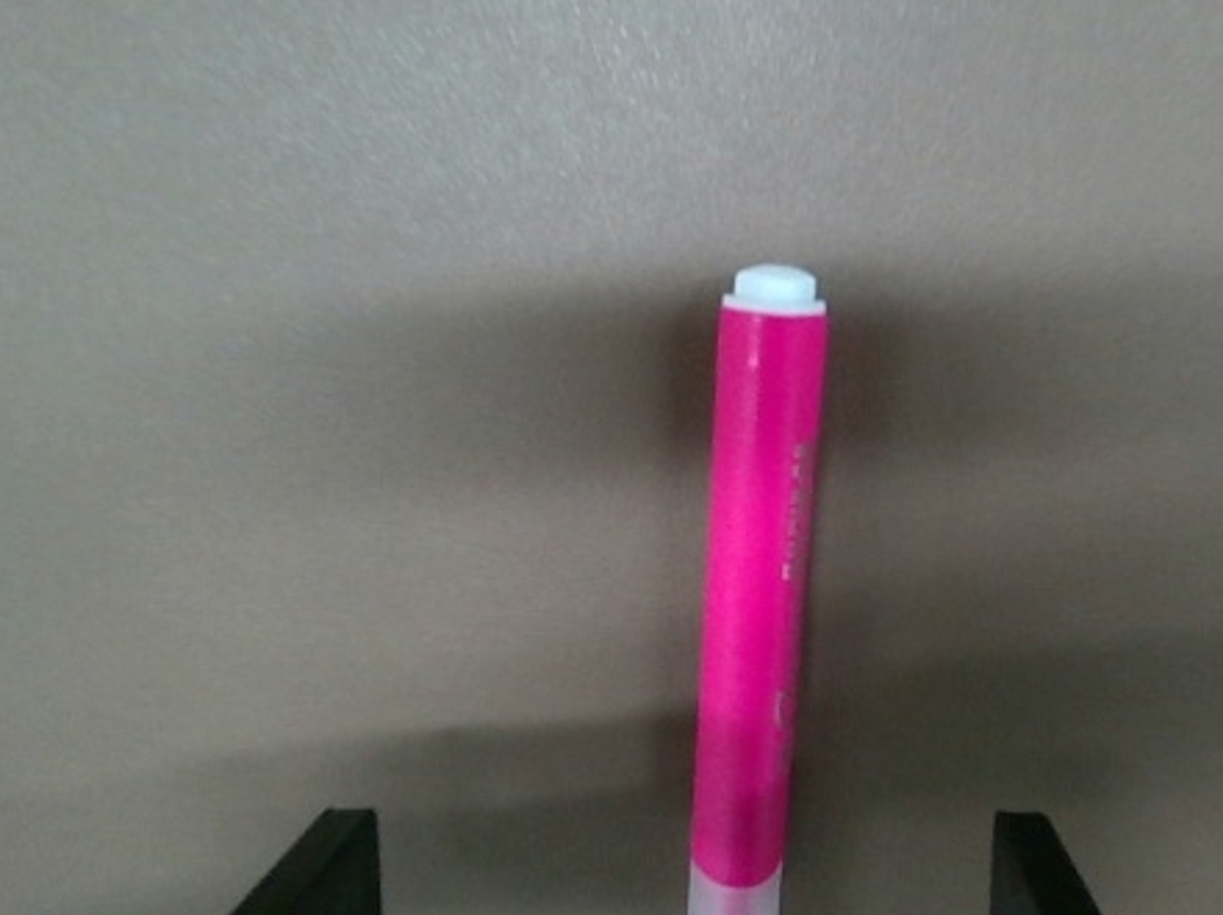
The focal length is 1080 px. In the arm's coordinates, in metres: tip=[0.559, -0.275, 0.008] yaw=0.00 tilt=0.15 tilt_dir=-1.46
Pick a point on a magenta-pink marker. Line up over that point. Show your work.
Magenta-pink marker: at (775, 311)
Going straight down, the gripper lands at: (688, 824)
Error right in the image ≈ 0.015 m
Error up in the image ≈ 0.080 m
Image right, in the arm's axes = (cos(yaw), sin(yaw)) = (cos(0.00), sin(0.00)) = (1.000, 0.000)
Image up, in the arm's axes = (-sin(yaw), cos(yaw)) = (0.000, 1.000)
Move = error right · image right + error up · image up = 0.015 · (1.000, 0.000) + 0.080 · (0.000, 1.000) = (0.015, 0.080) m
New position = tip + move = (0.559, -0.275) + (0.015, 0.080) = (0.574, -0.195) m
Length of the move = √(0.015² + 0.080²) = 0.081 m
Lined up before the move (within 0.02 m)? 0.081 ≥ 0.02, so no
